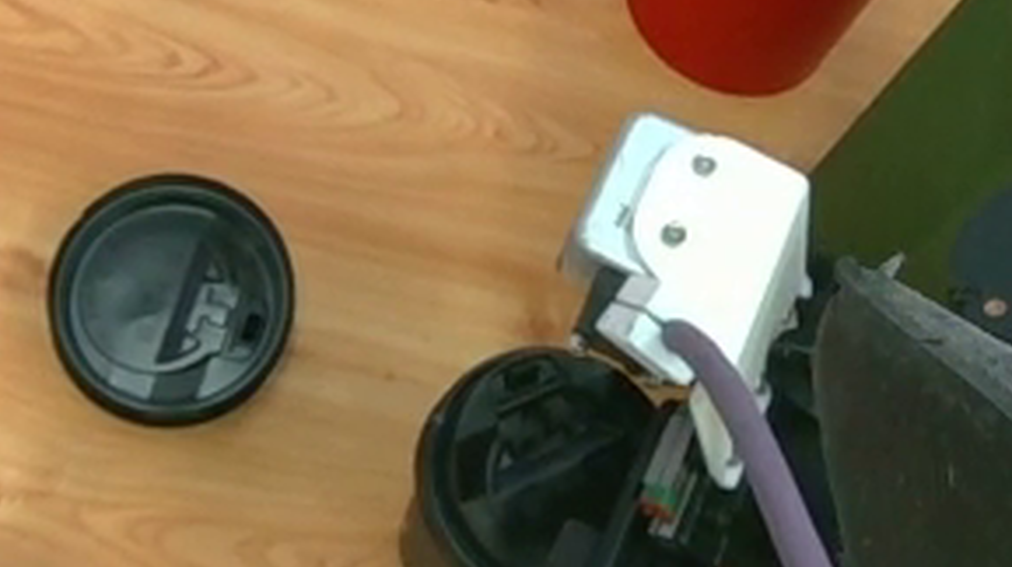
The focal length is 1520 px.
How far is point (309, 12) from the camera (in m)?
0.700
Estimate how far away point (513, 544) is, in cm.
42.8
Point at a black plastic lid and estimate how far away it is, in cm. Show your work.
Position in the image: (166, 278)
Edges: (171, 176), (171, 425)
Size in the image = 425 - 176 = 249 px
Real size ≈ 9.4 cm
Distance from the camera = focal length * real size / size in the image = 1520 * 9.4 / 249 = 57.4 cm
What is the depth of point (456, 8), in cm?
71.8
